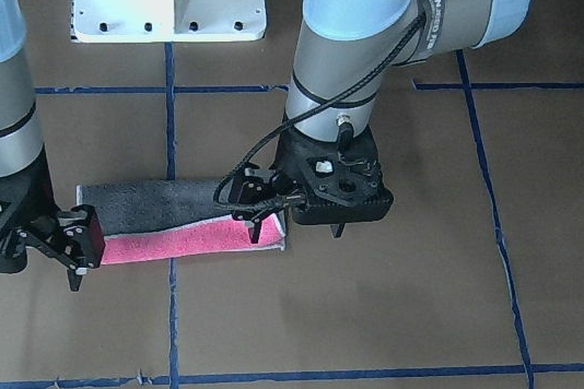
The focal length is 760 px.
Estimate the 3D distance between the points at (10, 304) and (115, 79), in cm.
34.2
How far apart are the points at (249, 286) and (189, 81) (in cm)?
31.1
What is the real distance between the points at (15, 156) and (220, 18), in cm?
54.7
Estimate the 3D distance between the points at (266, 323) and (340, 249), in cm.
13.6
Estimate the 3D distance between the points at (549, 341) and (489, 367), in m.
0.09
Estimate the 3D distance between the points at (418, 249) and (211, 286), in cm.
25.7
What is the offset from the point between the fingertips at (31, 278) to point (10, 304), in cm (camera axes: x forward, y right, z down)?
11.7, -5.4, 2.8
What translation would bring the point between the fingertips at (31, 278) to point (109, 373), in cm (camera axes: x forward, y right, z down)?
8.4, 6.5, 10.3
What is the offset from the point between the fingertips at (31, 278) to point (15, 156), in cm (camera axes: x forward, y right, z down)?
-17.2, 3.3, -9.0
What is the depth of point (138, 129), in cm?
96.8
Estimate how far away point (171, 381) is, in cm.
83.4
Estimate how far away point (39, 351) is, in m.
0.84
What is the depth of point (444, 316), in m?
0.88
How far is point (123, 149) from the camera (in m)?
0.95
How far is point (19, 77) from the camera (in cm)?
53.1
